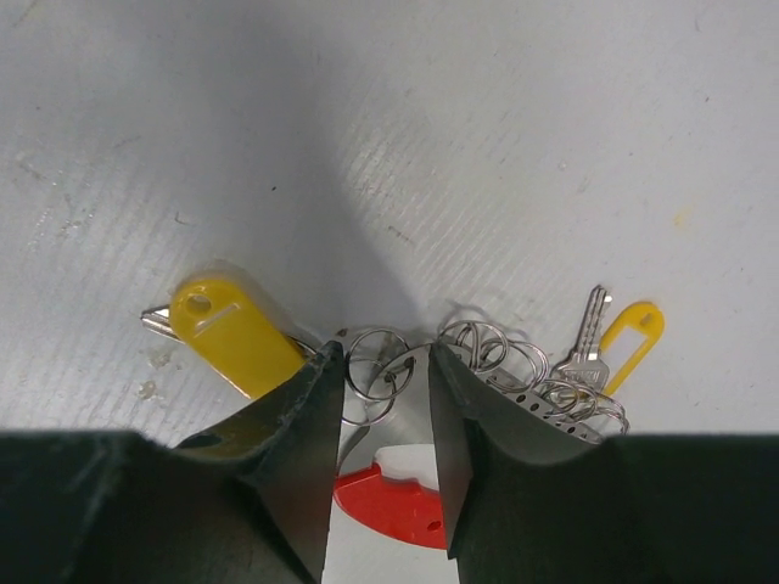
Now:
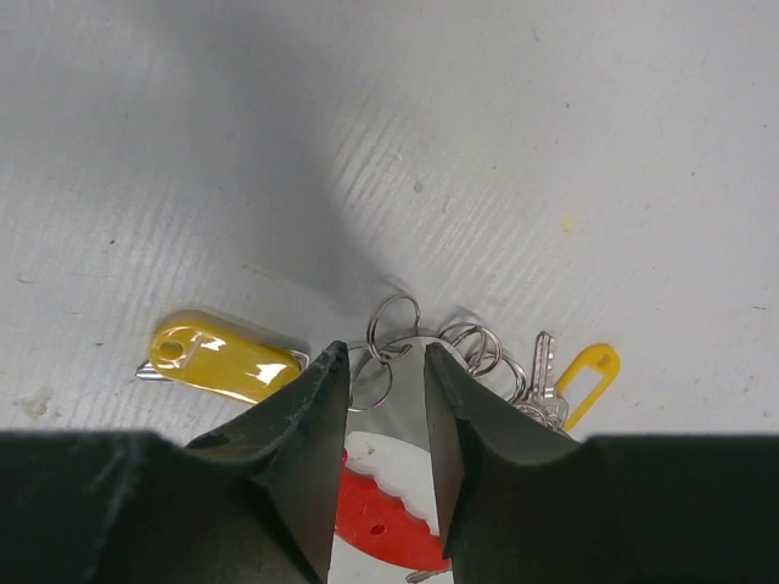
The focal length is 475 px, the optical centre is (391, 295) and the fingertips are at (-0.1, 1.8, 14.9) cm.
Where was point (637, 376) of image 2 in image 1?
[682, 338]
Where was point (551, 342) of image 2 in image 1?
[606, 293]
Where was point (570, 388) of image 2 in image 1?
[611, 350]
